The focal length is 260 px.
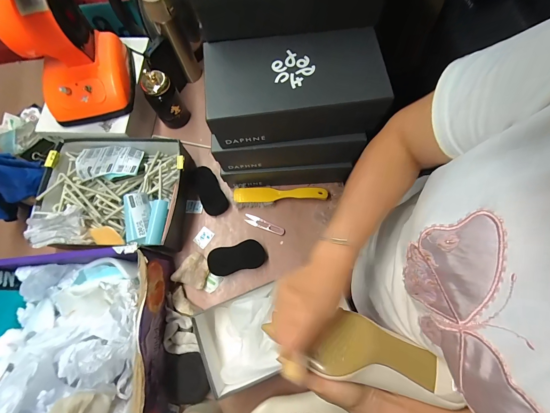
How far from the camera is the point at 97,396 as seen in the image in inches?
16.47

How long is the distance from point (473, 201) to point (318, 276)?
0.173 meters

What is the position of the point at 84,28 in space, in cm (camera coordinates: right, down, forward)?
(-41.5, -38.9, 57.2)

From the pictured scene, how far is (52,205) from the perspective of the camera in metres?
0.631

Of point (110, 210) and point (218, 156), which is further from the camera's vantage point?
point (110, 210)

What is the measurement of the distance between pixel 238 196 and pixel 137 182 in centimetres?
25.0

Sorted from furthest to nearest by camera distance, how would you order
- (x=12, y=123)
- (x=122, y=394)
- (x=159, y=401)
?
(x=12, y=123) → (x=159, y=401) → (x=122, y=394)

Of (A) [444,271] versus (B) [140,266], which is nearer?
(A) [444,271]

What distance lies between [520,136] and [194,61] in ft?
2.547

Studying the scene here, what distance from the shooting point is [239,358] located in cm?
52.4

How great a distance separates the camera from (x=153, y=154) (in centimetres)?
68.9

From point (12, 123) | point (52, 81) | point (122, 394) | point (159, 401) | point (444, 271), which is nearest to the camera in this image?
point (444, 271)

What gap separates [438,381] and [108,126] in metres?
0.768

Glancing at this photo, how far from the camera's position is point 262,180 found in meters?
0.641

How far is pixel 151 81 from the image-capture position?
1.983 feet

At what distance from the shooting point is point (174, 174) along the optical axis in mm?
670

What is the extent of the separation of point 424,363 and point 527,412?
0.136 m

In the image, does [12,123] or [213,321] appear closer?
[213,321]

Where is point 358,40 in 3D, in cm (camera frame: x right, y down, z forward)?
(13.4, -26.7, 42.1)

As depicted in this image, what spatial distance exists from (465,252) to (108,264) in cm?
55.6

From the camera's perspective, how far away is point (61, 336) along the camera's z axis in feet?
1.487

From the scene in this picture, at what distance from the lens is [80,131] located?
61.6cm

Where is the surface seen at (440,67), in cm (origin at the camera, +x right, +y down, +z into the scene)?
(57.5, -48.5, 91.2)
